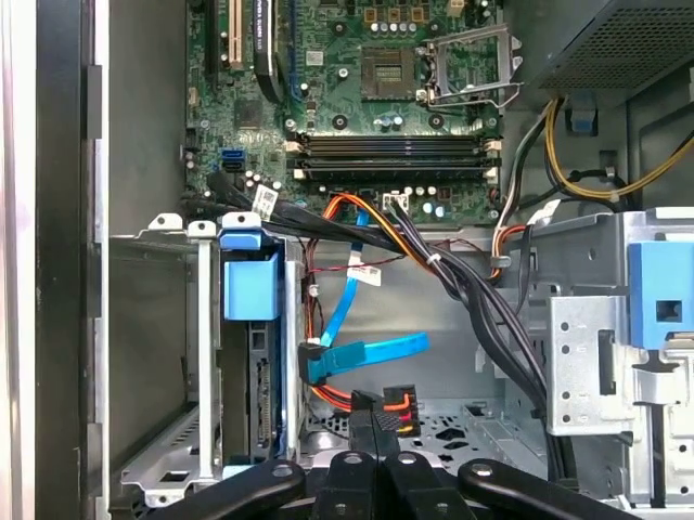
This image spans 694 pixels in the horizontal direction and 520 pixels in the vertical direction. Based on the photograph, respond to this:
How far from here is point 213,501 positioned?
0.313ft

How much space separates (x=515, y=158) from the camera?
32.8 cm

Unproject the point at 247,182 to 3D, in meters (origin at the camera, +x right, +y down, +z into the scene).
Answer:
(-0.072, -0.062, 0.322)

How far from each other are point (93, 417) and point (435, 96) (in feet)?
0.980

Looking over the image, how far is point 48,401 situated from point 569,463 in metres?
0.232

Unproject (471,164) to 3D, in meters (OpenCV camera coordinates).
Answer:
(0.096, -0.077, 0.326)

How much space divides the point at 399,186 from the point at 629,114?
200mm

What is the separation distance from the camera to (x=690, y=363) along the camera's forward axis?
7.32 inches

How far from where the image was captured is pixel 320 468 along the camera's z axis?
4.53 inches

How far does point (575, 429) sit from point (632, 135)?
0.879ft

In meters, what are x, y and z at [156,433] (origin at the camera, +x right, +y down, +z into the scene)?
(-0.118, 0.106, 0.268)

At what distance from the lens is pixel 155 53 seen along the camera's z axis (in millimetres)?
273

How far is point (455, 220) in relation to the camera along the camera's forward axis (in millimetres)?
333

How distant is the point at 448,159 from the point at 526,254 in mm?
105

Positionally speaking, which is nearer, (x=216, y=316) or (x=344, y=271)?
(x=216, y=316)

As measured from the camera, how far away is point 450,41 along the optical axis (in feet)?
1.069

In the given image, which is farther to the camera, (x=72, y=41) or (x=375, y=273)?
(x=375, y=273)

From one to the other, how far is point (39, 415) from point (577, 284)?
25.8 centimetres

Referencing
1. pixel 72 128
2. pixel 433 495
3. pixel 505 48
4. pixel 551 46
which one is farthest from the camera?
pixel 505 48

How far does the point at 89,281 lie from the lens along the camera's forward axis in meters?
0.179

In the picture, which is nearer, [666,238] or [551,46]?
[666,238]

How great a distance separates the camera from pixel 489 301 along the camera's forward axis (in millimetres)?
259

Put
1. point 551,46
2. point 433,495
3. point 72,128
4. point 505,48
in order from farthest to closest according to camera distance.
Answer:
point 505,48 > point 551,46 > point 72,128 > point 433,495
